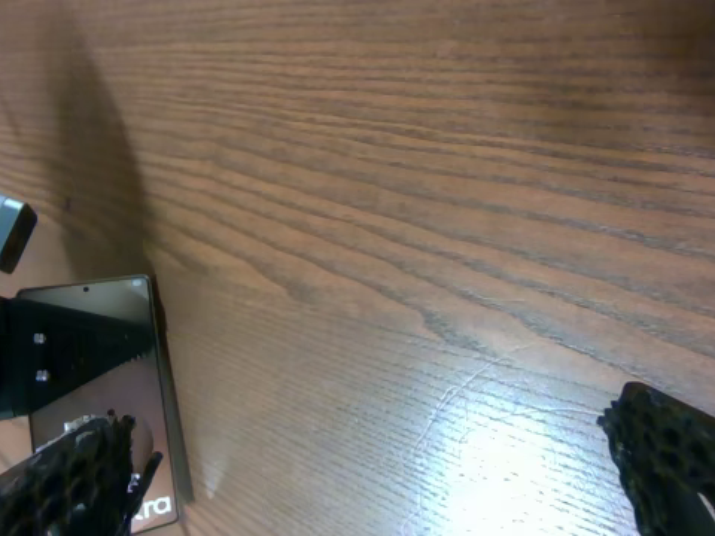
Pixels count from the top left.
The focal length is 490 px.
Prompt: Seen from the camera, which is farther off, the spot at pixel [183, 189] or the spot at pixel [617, 42]?
1) the spot at pixel [617, 42] 2) the spot at pixel [183, 189]
Response: 2

Prompt: Seen from the camera, which is farther off, the spot at pixel [288, 359] or the spot at pixel [662, 319]?
1) the spot at pixel [288, 359] 2) the spot at pixel [662, 319]
Response: 1

Prompt: Seen from the camera, which is farther off, the spot at pixel [685, 349] or the spot at pixel [285, 481]?
1) the spot at pixel [285, 481] 2) the spot at pixel [685, 349]
Response: 1

Prompt: What's the depth to the spot at pixel [12, 189]?
1) 11.3 inches 2) 16.6 inches
Response: 2

